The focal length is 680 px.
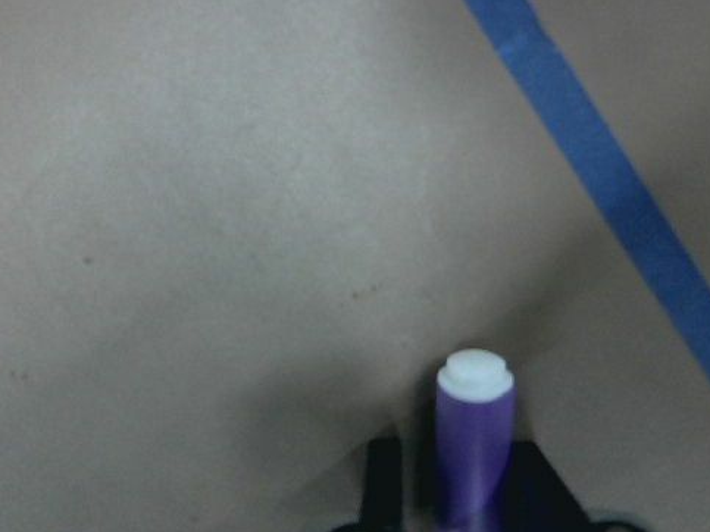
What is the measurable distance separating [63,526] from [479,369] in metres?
0.108

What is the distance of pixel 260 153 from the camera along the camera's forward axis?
141 millimetres

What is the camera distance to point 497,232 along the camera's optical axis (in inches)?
5.49

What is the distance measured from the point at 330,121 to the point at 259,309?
0.143 ft

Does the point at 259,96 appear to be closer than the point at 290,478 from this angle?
Yes

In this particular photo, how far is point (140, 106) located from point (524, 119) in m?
0.077

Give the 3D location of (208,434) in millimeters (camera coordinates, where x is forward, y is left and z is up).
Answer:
(160, 33, -38)

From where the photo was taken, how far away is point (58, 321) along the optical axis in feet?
0.513

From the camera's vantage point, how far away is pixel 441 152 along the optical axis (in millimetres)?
136

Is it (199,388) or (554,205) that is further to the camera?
(199,388)

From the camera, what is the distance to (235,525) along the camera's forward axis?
0.546 ft

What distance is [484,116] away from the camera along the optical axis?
0.436 feet

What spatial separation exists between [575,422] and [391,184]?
67mm

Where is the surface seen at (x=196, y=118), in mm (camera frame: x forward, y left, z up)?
(140, 32, 30)

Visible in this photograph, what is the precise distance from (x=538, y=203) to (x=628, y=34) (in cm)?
3.7

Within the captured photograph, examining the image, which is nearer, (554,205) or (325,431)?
(554,205)

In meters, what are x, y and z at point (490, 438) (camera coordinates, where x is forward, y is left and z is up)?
(0.139, -0.027, -0.035)

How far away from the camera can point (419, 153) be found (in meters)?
0.137

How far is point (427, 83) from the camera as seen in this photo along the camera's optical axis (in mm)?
132

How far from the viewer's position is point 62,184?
0.147 m

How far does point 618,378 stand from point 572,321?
0.017m
